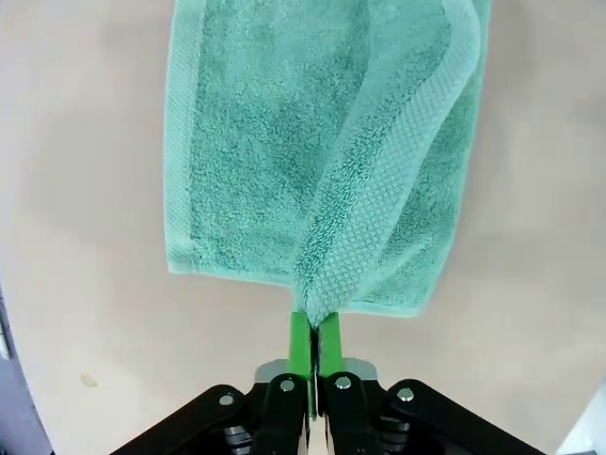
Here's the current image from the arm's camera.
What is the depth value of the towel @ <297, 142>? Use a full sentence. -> In camera coordinates, the towel @ <297, 142> has a depth of 9.1 in.
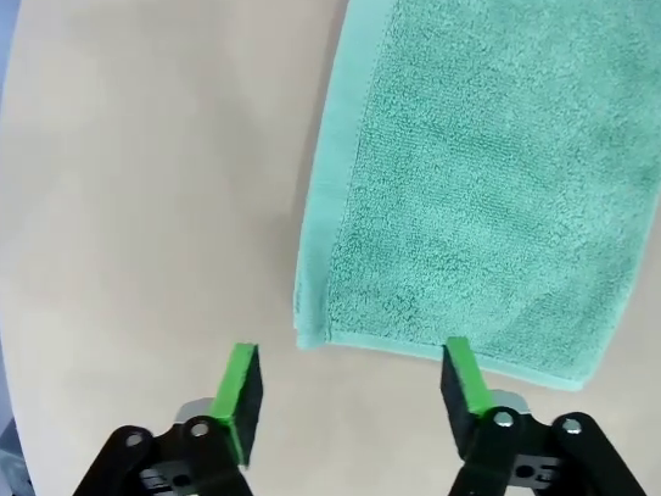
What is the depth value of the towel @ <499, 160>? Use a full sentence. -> In camera coordinates, the towel @ <499, 160> has a depth of 7.6 in.
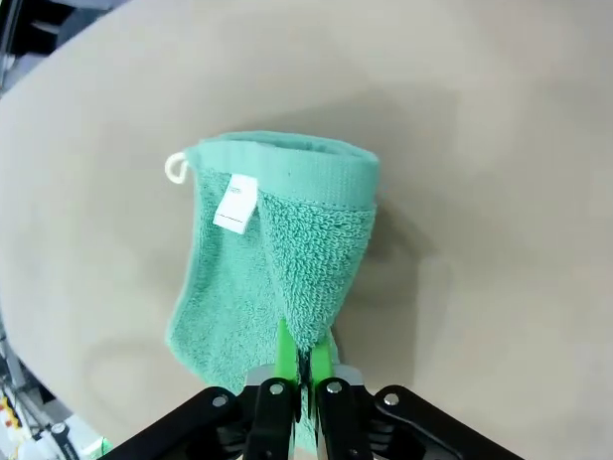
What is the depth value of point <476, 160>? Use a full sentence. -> In camera coordinates, point <476, 160> has a depth of 7.1 in.
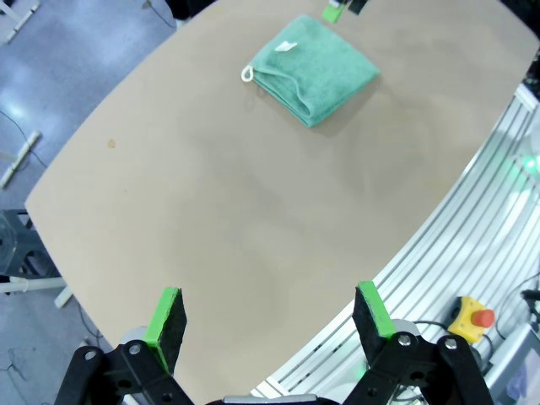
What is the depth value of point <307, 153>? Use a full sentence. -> In camera coordinates, point <307, 153> has a depth of 19.2 in.
